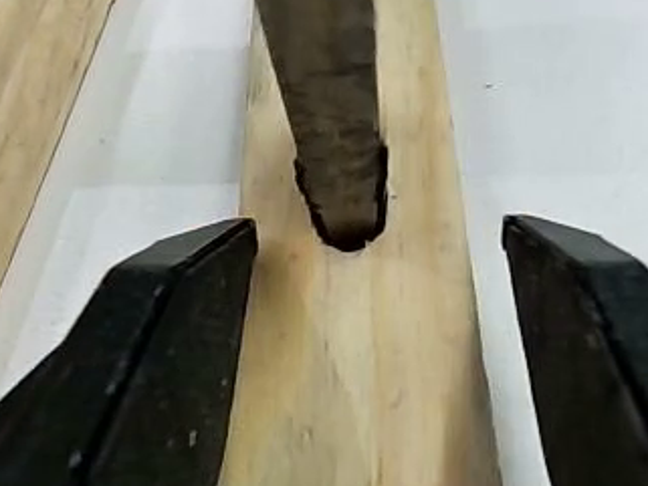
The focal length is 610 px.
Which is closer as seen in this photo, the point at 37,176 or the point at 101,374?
the point at 101,374

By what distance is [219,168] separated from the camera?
13.3 centimetres

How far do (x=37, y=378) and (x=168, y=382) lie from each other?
1.3 cm

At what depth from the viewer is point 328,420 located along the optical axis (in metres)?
0.09

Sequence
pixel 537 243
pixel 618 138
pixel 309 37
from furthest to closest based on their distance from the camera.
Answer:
pixel 618 138, pixel 537 243, pixel 309 37

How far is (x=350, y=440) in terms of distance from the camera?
0.282 feet

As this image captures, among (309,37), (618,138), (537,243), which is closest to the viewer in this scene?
(309,37)

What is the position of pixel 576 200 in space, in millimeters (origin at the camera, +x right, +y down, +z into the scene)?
(49, -8, 115)

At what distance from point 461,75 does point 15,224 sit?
0.321 ft

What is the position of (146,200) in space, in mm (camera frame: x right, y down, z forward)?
(-37, -9, 133)

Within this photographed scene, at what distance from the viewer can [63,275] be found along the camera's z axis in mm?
129

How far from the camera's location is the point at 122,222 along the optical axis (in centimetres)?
13.1

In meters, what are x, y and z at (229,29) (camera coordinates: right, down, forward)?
(-0.023, -0.053, 0.150)

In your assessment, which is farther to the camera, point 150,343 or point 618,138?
point 618,138

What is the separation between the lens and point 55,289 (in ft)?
0.42

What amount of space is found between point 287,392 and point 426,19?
0.236ft

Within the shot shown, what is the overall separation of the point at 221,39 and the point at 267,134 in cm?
5.0

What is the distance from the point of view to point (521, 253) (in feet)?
0.29

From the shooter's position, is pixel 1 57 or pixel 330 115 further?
pixel 1 57

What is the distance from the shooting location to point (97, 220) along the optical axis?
0.435 feet

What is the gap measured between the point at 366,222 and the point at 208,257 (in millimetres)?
25

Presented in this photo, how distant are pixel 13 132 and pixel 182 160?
0.106 ft

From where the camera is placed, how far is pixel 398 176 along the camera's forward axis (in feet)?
0.33
